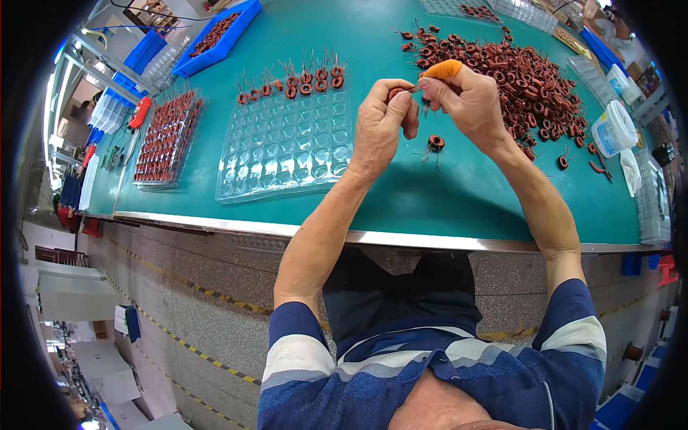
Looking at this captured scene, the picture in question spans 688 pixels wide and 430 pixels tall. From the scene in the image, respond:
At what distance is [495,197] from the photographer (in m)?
0.33

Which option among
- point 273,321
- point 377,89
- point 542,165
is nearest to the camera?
point 377,89

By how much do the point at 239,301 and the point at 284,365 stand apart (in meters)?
1.12

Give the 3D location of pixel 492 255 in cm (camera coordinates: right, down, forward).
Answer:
(71.1, 17.4, 95.0)

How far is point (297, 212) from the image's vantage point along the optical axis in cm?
37.8

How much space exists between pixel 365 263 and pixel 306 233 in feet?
0.89

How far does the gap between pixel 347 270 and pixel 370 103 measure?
1.285 ft

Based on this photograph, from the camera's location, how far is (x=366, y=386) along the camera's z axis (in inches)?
7.60

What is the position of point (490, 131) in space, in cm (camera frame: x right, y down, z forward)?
(15.6, -10.1, 19.8)

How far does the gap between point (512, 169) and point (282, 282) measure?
0.35m

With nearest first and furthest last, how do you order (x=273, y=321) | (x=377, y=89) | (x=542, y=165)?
1. (x=377, y=89)
2. (x=273, y=321)
3. (x=542, y=165)

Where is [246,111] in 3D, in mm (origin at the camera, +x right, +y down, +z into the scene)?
(-244, -253, 419)

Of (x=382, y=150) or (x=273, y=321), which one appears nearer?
(x=382, y=150)

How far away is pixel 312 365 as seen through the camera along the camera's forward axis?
0.21m

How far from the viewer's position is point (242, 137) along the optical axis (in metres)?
0.40

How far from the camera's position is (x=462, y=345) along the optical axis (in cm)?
23.9

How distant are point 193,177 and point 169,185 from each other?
0.09 metres

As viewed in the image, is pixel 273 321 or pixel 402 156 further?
pixel 402 156

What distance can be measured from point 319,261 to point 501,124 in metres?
0.29

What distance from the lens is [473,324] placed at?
403 millimetres

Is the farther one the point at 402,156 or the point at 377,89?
the point at 402,156

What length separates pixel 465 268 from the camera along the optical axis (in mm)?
479

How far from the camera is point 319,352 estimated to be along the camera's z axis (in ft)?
0.75
